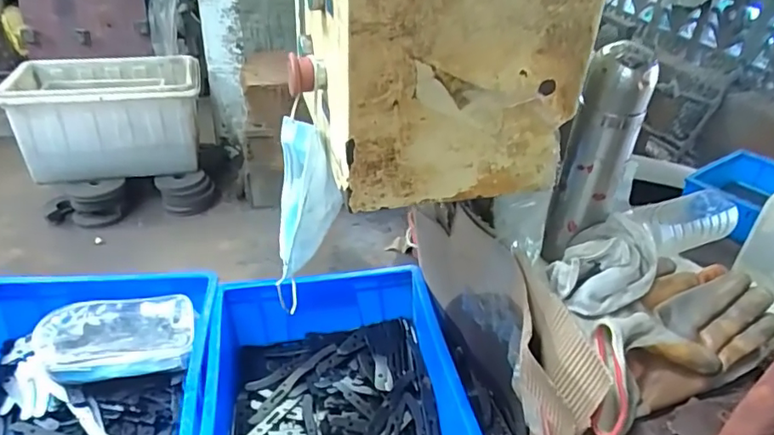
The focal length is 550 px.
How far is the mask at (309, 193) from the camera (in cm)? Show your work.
Edges: (297, 98), (292, 314)
Actual size: about 22.2 cm
Size in pixels = sqrt((297 - 292)^2 + (314 - 98)^2) = 216 px
Depth = focal length * actual size / size in pixels = 550 * 22.2 / 216 = 56.5 cm
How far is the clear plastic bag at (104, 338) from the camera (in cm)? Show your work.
Edges: (31, 346), (195, 324)
Actual size: about 22.6 cm
Size in pixels = sqrt((195 - 31)^2 + (346 - 324)^2) = 165 px
Depth = focal length * actual size / size in pixels = 550 * 22.6 / 165 = 75.3 cm
